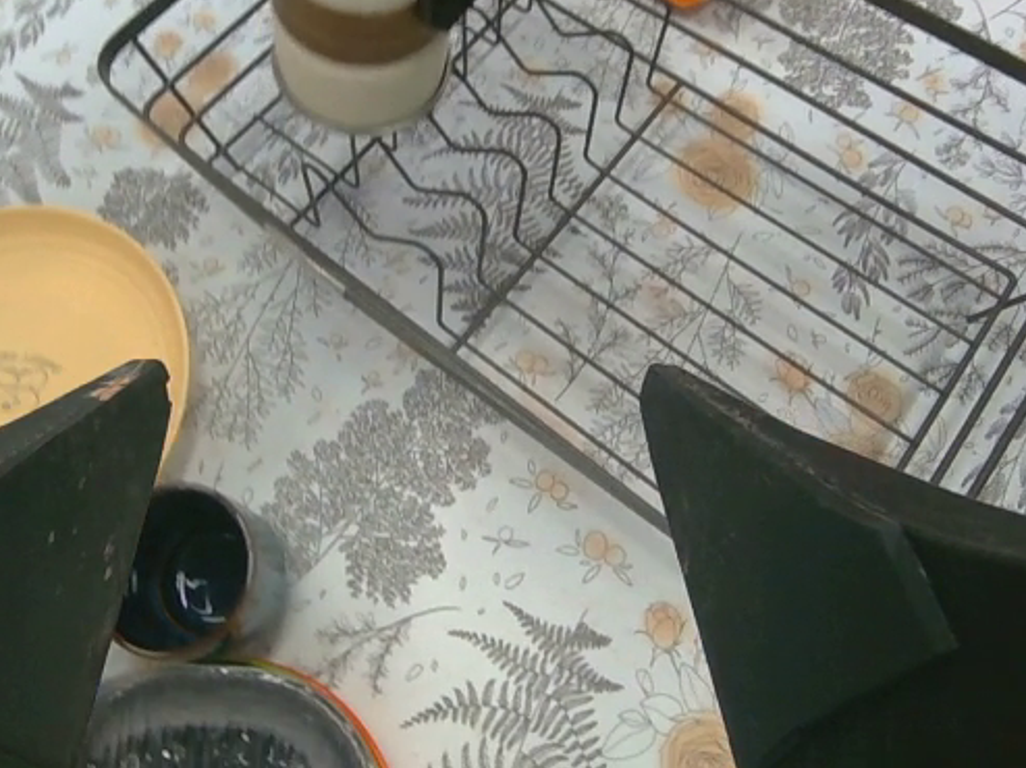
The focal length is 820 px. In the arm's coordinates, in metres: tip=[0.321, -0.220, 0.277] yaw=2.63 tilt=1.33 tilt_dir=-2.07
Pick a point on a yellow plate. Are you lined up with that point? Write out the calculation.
Yellow plate: pixel (5, 308)
Going straight down, the gripper lands at: (435, 562)
Gap right in the image ≈ -0.229 m
Gap up in the image ≈ 0.126 m
Image right, in the arm's axes = (cos(yaw), sin(yaw)) = (cos(2.63), sin(2.63)) = (-0.872, 0.490)
Image up, in the arm's axes = (-sin(yaw), cos(yaw)) = (-0.490, -0.872)
Move = gap right · image right + gap up · image up = -0.229 · (-0.872, 0.490) + 0.126 · (-0.490, -0.872) = (0.138, -0.222) m
Goal = tip + move = (0.321, -0.220) + (0.138, -0.222) = (0.459, -0.442) m
Distance to move = √(0.138² + (-0.222)²) = 0.261 m
Lined up (within 0.02 m)? 0.261 ≥ 0.02, so no
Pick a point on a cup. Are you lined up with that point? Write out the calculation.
Cup: pixel (356, 59)
Going straight down, the gripper lands at: (435, 562)
Gap right in the image ≈ -0.024 m
Gap up in the image ≈ 0.148 m
Image right, in the arm's axes = (cos(yaw), sin(yaw)) = (cos(2.63), sin(2.63)) = (-0.872, 0.490)
Image up, in the arm's axes = (-sin(yaw), cos(yaw)) = (-0.490, -0.872)
Move = gap right · image right + gap up · image up = -0.024 · (-0.872, 0.490) + 0.148 · (-0.490, -0.872) = (-0.052, -0.141) m
Goal = tip + move = (0.321, -0.220) + (-0.052, -0.141) = (0.269, -0.361) m
Distance to move = √((-0.052)² + (-0.141)²) = 0.150 m
Lined up (within 0.02 m)? 0.150 ≥ 0.02, so no
